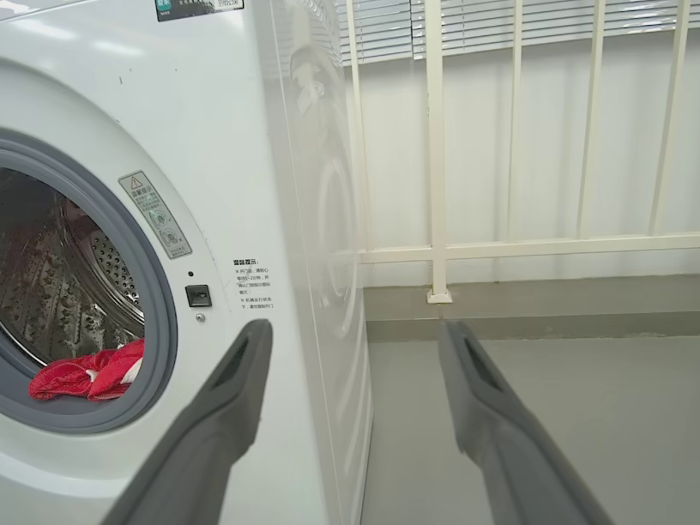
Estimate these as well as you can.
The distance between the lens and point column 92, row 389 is 474 millimetres.
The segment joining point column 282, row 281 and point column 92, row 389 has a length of 307 millimetres.
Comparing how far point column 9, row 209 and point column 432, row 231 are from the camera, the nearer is point column 9, row 209.
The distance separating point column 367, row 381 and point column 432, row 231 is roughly 508 millimetres.
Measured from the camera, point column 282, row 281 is 345 millimetres away.
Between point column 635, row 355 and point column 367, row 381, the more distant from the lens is point column 635, row 355.
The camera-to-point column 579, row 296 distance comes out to 1172 millimetres.
